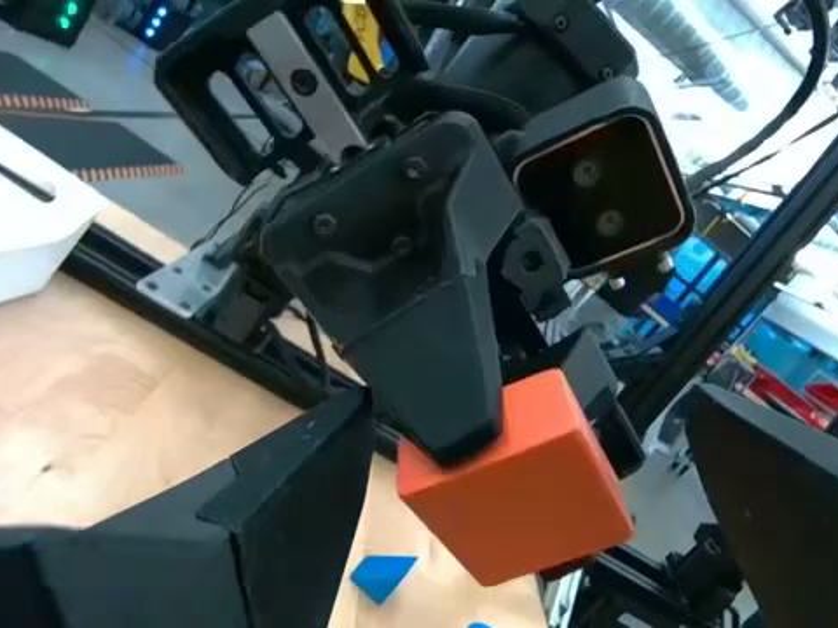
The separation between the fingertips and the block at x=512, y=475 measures 22mm.
